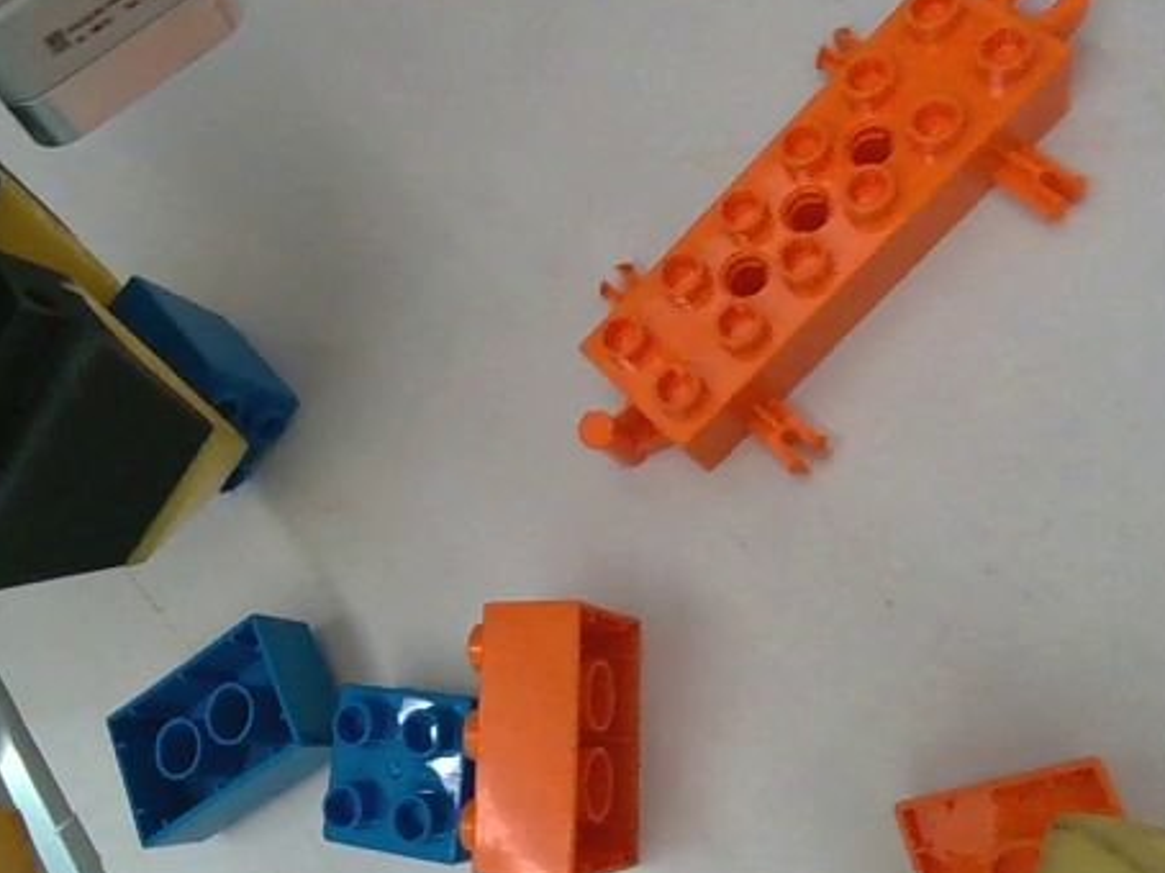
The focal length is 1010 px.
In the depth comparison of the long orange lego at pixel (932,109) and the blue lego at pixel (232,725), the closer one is the long orange lego.
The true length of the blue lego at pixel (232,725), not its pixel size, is 52 mm.
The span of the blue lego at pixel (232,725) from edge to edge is 34 mm.
